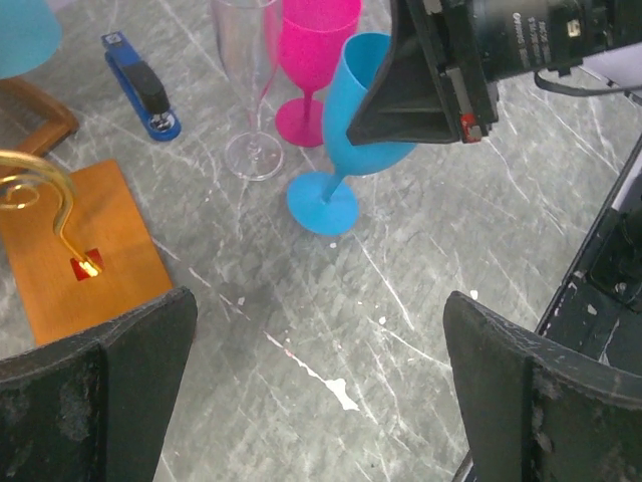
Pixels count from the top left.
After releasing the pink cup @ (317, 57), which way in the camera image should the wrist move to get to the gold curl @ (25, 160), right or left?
left
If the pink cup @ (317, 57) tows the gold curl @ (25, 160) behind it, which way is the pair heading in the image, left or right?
right
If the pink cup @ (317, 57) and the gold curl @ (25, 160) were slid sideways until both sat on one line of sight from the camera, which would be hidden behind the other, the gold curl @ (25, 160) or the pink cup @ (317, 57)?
the pink cup
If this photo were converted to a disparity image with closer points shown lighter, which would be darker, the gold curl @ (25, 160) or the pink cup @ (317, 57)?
the pink cup
